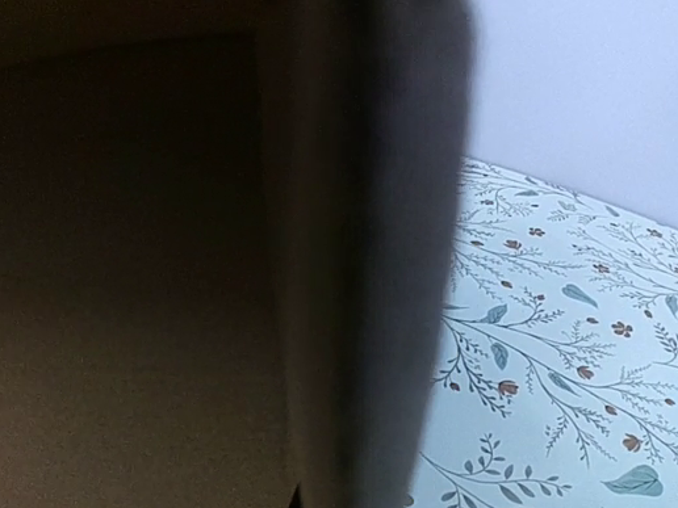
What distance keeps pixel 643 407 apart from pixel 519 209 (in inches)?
10.25

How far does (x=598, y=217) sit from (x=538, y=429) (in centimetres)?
30.3

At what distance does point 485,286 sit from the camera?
1.026 ft

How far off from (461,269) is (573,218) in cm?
17.3

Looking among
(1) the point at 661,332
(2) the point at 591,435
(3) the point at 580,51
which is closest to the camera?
(2) the point at 591,435

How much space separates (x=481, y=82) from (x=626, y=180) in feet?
0.705

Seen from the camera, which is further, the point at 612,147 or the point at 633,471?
the point at 612,147

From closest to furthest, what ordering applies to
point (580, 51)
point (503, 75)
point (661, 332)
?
point (661, 332) < point (580, 51) < point (503, 75)

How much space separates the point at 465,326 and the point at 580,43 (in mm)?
357

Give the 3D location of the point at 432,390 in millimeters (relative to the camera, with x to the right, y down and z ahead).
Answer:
(50, 73, 230)

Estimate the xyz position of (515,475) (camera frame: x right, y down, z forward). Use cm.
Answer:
(8.2, 10.3, 18.0)

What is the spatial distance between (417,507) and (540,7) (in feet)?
1.650

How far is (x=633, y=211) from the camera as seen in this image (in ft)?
1.417

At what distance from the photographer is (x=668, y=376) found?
22.2 cm

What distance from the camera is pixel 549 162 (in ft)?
1.609

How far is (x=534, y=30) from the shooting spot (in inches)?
17.27

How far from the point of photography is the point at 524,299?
298 mm

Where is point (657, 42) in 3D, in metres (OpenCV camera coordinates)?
(0.329, -0.215, 0.345)

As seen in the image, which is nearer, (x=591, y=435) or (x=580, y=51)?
(x=591, y=435)

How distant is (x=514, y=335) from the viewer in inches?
10.48

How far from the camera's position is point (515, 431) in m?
0.203

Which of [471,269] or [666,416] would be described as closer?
[666,416]

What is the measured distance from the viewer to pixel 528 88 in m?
0.474
